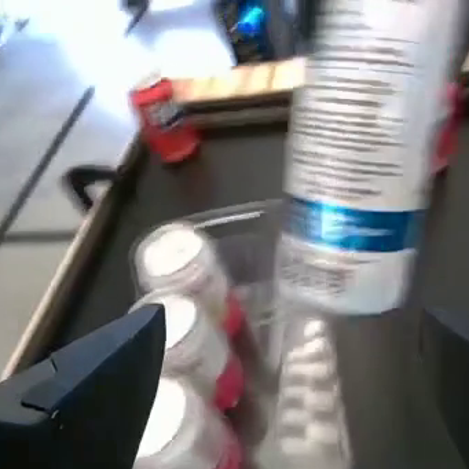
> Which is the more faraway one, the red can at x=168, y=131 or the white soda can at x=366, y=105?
The red can.
